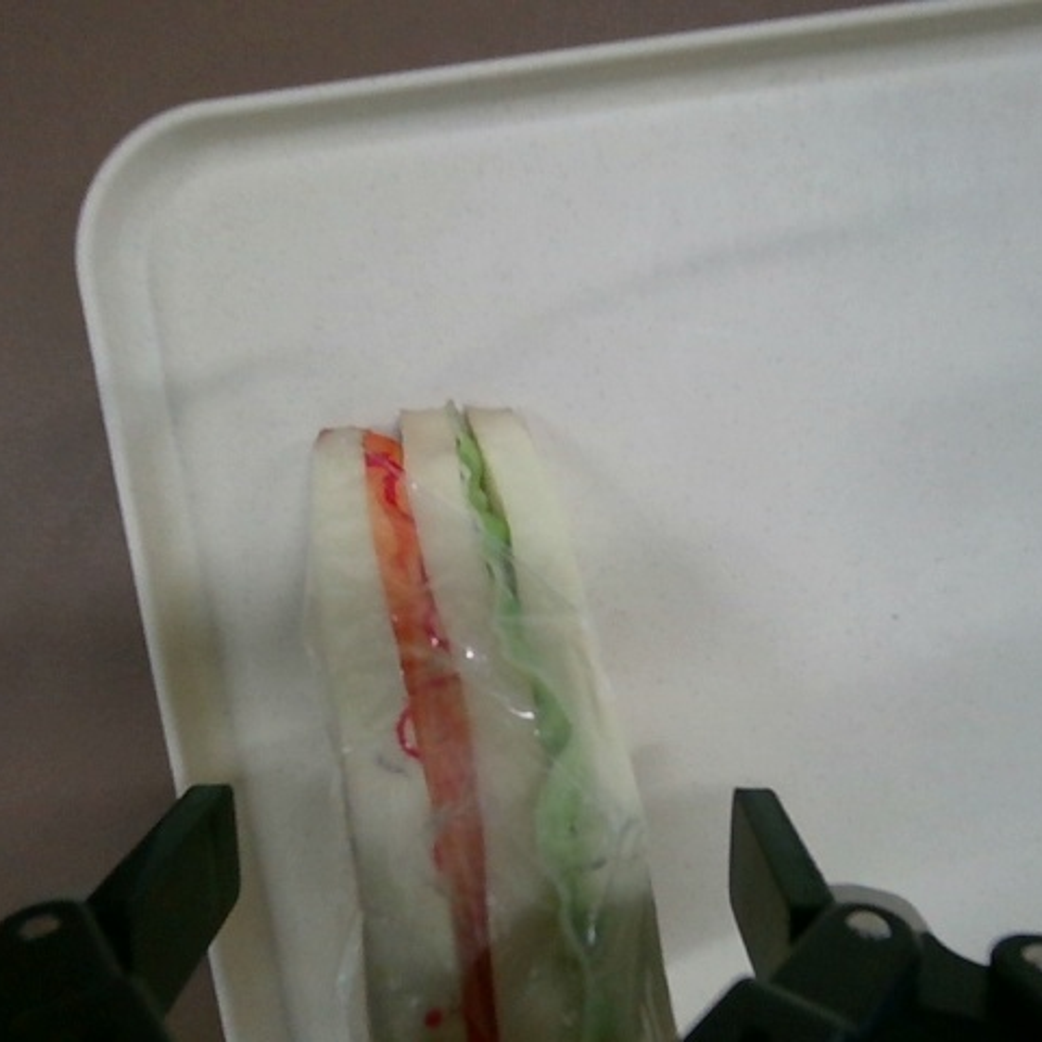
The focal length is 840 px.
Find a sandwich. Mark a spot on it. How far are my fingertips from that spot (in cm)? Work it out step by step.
Where the fingertips would meet: pixel (490, 802), depth ~ 16.3 cm
Sandwich: pixel (491, 797), depth ~ 14.2 cm
Forward = object depth - fingertip depth = 14.2 - 16.3 = -2.1 cm
Right of the fingertips ~ 0.2 cm
Down from the fingertips ~ -0.8 cm
Total distance = sqrt(forward**2 + right**2 + down**2) = sqrt((-2.1)**2 + 0.2**2 + (-0.8)**2) = 2.3 cm
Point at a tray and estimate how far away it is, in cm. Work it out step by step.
Position in the image: (854, 309)
Opposite edges: (659, 43), (661, 913)
Size in the image = sqrt((661 - 659)**2 + (913 - 43)**2) = 870 px
Real size ~ 20.5 cm
Distance from the camera = focal length * real size / size in the image = 840 * 20.5 / 870 = 19.8 cm
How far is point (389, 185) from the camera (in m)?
0.19
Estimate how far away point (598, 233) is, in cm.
19.6
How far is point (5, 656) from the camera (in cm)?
20.3
